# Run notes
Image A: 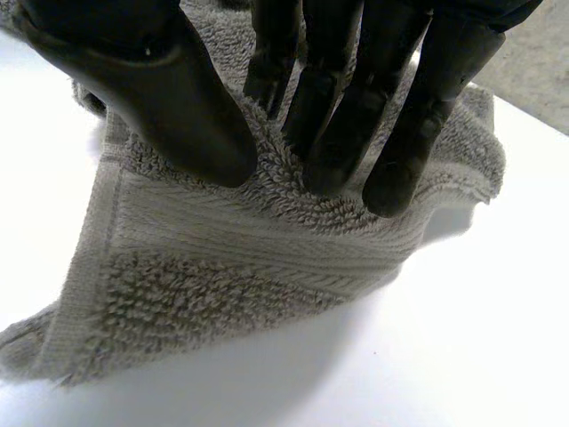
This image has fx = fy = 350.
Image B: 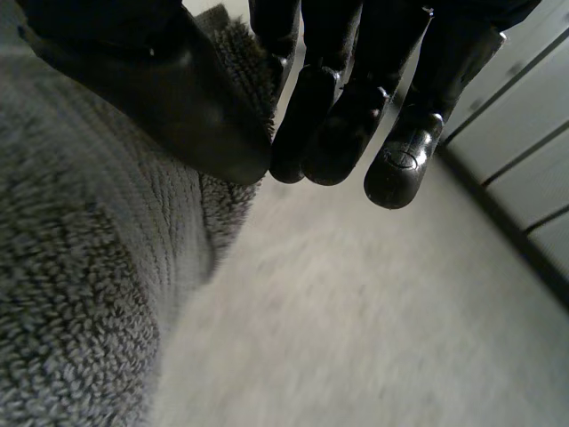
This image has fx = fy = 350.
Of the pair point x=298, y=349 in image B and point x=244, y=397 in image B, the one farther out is point x=298, y=349 in image B.
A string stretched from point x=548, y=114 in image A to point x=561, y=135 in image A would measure 5.0 centimetres.
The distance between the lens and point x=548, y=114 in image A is 57.5 centimetres.
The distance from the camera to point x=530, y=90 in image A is 58.1 centimetres.
